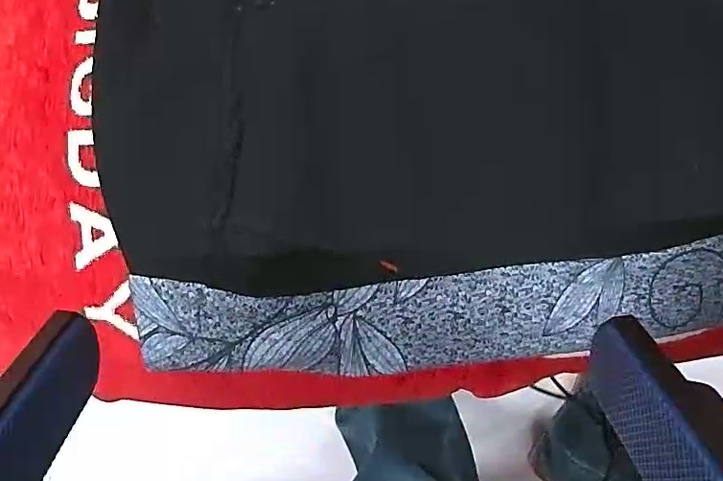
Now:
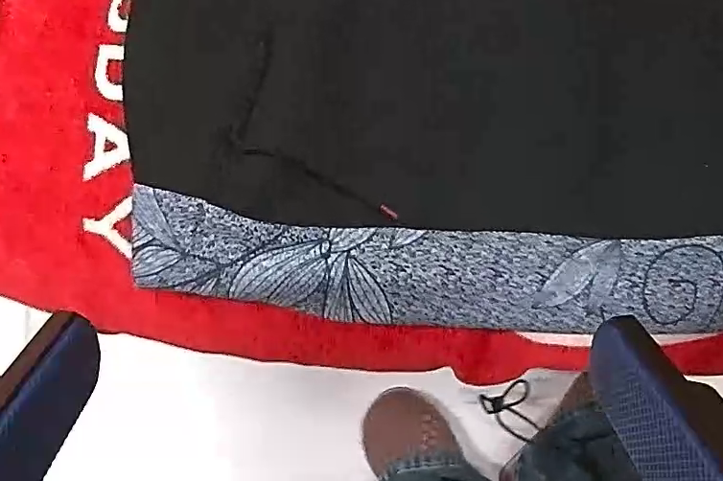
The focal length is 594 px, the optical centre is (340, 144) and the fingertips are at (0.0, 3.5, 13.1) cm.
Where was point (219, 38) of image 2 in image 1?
[187, 109]
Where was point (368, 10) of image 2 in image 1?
[336, 57]
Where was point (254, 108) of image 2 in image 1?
[236, 180]
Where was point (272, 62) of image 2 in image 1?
[246, 128]
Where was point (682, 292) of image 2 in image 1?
[688, 296]
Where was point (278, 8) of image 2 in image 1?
[242, 68]
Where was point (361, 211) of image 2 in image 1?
[361, 269]
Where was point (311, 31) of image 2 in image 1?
[280, 88]
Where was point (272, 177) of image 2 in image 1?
[267, 246]
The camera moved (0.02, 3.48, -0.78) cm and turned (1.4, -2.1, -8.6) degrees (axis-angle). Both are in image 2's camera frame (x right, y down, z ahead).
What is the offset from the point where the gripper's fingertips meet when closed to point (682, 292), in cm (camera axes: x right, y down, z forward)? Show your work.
Same point in image 1: (688, 296)
Lens distortion: too large to triangulate
Depth ≈ 25.9 cm
Right of the camera ≈ 17.4 cm
Down from the camera ≈ 7.5 cm
From the fingertips = (right, down, depth) - fingertips = (17.4, 7.5, 25.9) - (0.0, 3.5, 13.1) = (17.4, 4.0, 12.8) cm
Between the fingers? no
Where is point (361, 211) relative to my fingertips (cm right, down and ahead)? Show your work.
Same point in image 1: (361, 269)
Lens distortion: small
Corrected for the turn = (361, 269) rotated by (-1.4, 2.1, 8.6) degrees = (363, 288)
Shift in y = 288 - 211 = 77 px
Pixels from centre = 288 - 144 = 144 px
Depth = (focal length · move down - pixels from centre · move ahead) / shift = (594 · 3.48 - 144 · (-0.78)) / 77 = (2067.12 - (-112.32)) / 77 = 2179.44 / 77 = 28.3 cm
Right of the camera = (x - centre x) · depth / focal length = (361 - 340) · 28.3 / 594 = 1.0 cm
Down from the camera = (y - centre y) · depth / focal length = (211 - 144) · 28.3 / 594 = 3.2 cm
From the fingertips = (right, down, depth) - fingertips = (1.0, 3.2, 28.3) - (0.0, 3.5, 13.1) = (1.0, -0.3, 15.2) cm
Between the fingers? no
